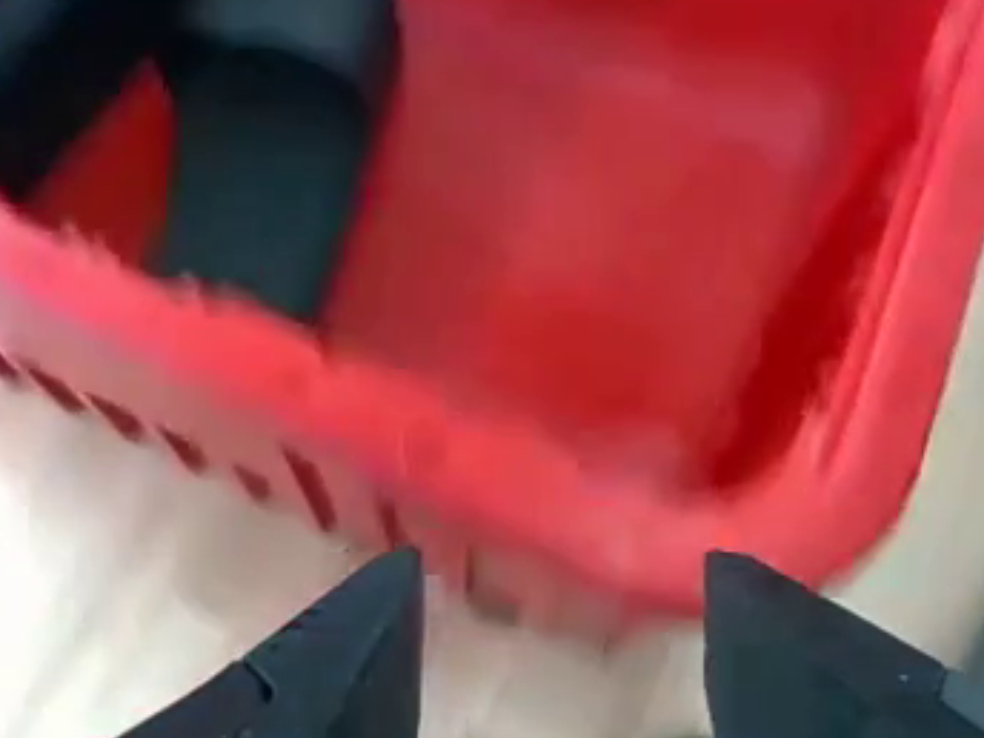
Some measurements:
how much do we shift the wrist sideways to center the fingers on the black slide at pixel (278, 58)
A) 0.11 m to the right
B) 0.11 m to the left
B
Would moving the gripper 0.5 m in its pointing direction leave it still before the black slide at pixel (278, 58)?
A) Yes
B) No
B
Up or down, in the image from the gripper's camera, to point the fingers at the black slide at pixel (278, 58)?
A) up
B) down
A
